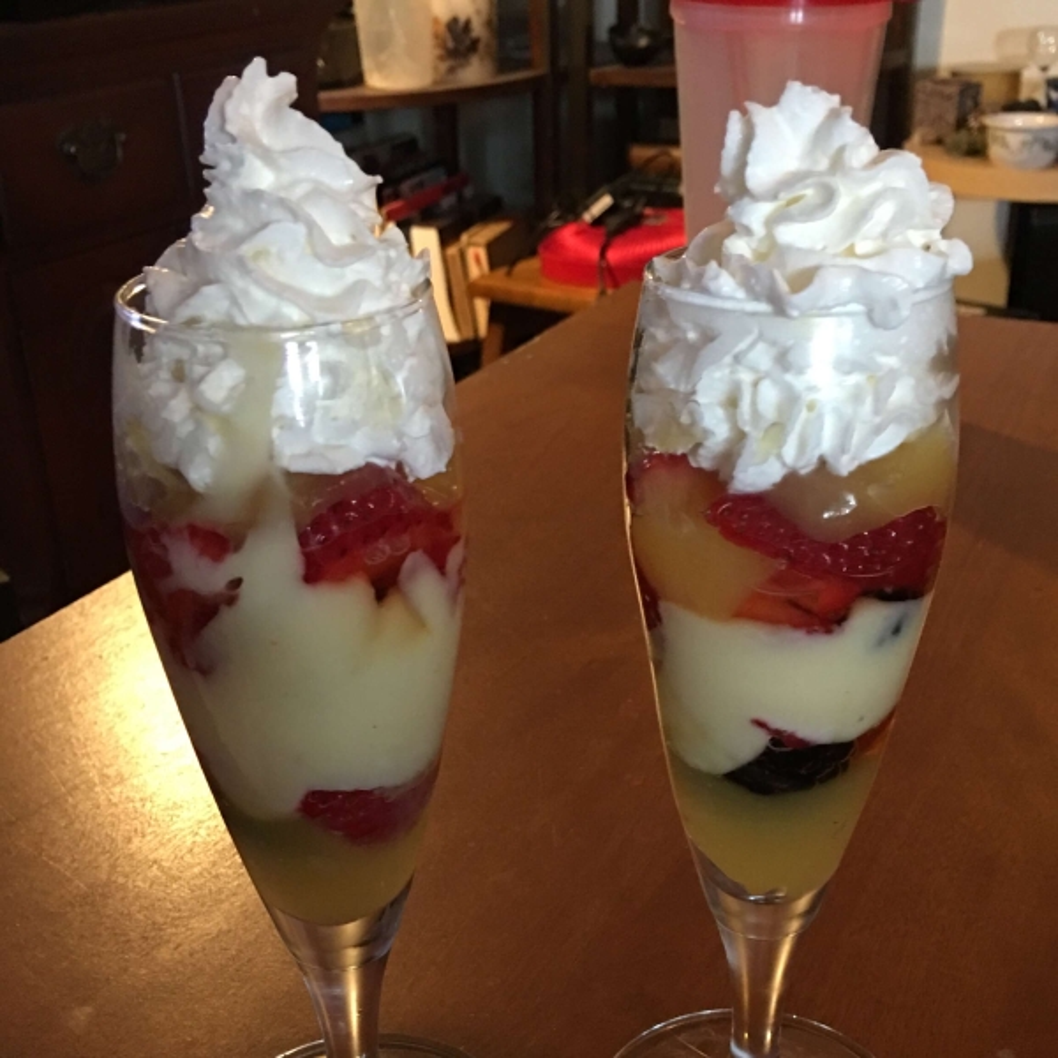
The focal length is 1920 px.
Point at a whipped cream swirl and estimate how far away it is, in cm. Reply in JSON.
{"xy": [288, 281], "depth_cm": 37.1}
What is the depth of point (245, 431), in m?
0.36
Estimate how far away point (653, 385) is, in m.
0.38
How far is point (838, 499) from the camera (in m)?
0.37
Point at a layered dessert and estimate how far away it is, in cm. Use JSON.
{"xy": [298, 505], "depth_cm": 36.5}
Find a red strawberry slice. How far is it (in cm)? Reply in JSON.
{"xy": [843, 558], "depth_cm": 37.6}
